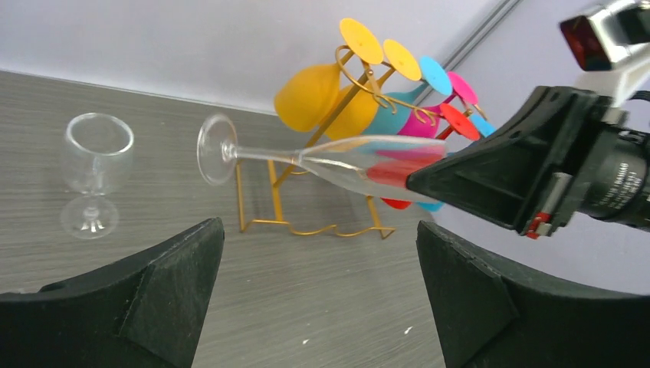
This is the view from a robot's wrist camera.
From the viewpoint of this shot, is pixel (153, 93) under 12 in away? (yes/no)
No.

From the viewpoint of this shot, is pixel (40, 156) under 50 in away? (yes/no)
Yes.

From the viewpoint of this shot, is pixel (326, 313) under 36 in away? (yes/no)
Yes.

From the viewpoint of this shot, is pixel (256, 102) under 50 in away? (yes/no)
Yes.

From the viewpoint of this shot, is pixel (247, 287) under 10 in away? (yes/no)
No.

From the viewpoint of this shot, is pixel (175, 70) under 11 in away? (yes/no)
No.

